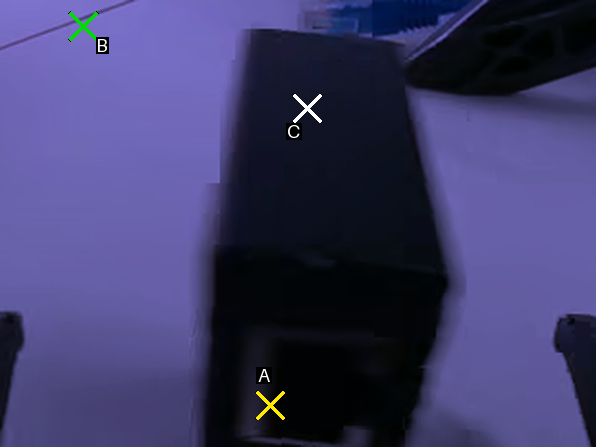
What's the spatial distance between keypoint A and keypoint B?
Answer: about 0.191 m
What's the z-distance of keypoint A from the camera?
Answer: about 0.073 m
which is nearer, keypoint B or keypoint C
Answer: keypoint C
